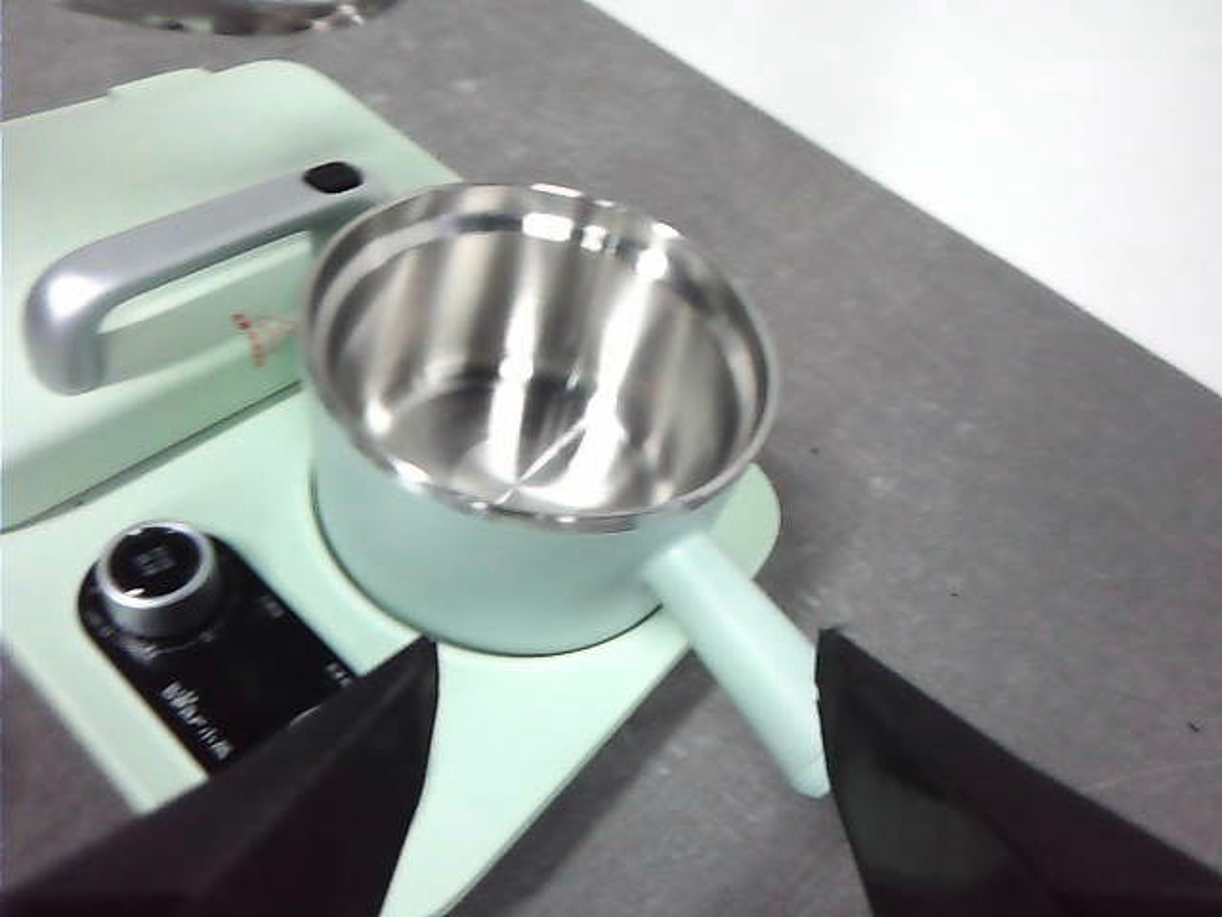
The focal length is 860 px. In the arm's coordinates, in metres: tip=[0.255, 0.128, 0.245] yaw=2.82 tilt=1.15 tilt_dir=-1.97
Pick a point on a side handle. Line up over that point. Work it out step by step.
Side handle: at (96, 277)
Where the gripper would land: below the image
Offset right in the image ≈ -0.157 m
Offset up in the image ≈ 0.167 m
Image right, in the arm's axes = (cos(yaw), sin(yaw)) = (cos(2.82), sin(2.82)) = (-0.949, 0.316)
Image up, in the arm's axes = (-sin(yaw), cos(yaw)) = (-0.316, -0.949)
Move = offset right × image right + offset up × image up = -0.157 × (-0.949, 0.316) + 0.167 × (-0.316, -0.949) = (0.096, -0.208) m
Target = tip + move = (0.255, 0.128) + (0.096, -0.208) = (0.351, -0.080) m
Length of the move = √(0.096² + (-0.208)²) = 0.229 m
Lined up already (within 0.02 m)? 0.229 ≥ 0.02, so no
